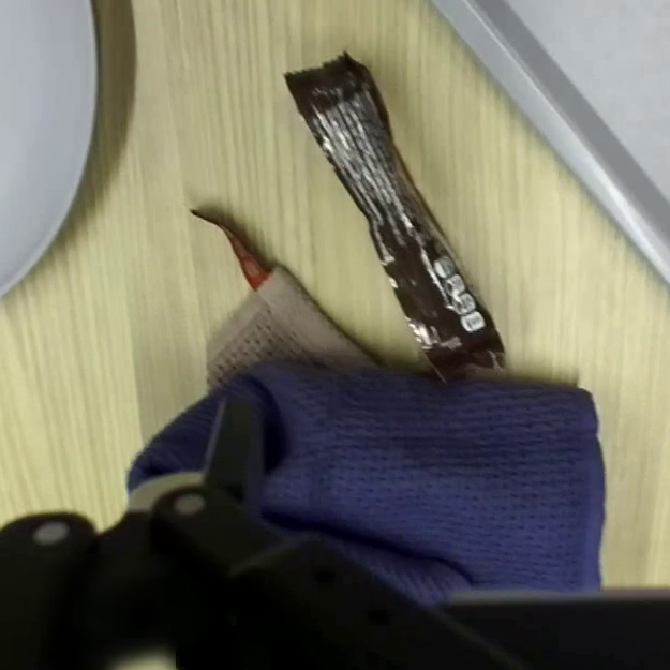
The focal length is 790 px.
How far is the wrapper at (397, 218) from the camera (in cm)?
30.7
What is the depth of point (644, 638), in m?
0.091
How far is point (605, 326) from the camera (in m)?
0.326
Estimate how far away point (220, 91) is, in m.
0.317
